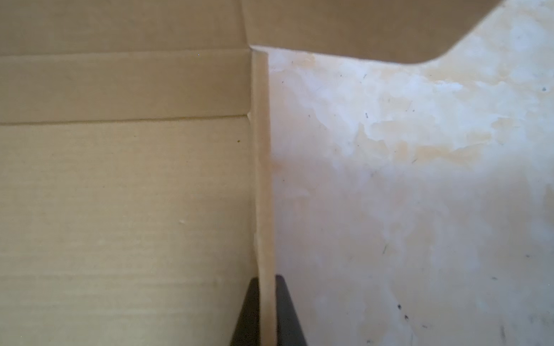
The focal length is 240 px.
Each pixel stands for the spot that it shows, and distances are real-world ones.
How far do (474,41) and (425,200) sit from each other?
0.365ft

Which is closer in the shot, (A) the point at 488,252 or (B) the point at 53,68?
(B) the point at 53,68

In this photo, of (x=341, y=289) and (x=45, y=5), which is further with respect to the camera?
(x=341, y=289)

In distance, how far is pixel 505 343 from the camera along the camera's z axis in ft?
0.435

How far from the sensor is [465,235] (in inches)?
5.57

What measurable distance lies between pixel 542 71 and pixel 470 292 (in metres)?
0.142

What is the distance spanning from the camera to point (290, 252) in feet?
0.447

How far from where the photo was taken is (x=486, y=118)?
15.5 centimetres

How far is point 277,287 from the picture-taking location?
0.285ft

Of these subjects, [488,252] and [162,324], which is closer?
[162,324]

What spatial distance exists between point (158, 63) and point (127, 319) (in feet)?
0.356

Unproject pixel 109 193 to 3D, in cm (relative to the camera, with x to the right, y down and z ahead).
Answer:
(-8.6, 1.0, 11.9)

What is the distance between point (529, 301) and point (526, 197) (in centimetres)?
5.2

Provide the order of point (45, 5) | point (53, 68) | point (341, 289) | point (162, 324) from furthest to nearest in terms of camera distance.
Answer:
point (341, 289) > point (162, 324) > point (53, 68) > point (45, 5)

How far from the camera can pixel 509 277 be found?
13.9 centimetres

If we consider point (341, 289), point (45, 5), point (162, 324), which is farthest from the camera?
point (341, 289)

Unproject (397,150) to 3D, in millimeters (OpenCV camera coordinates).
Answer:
(72, -13, 149)

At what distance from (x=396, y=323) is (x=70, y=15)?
180 millimetres

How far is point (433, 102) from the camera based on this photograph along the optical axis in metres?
0.155

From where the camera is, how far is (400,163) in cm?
14.8

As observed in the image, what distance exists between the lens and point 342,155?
0.147 m

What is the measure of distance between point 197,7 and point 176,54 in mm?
22

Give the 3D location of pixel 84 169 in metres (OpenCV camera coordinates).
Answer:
(-0.101, -0.002, 0.120)
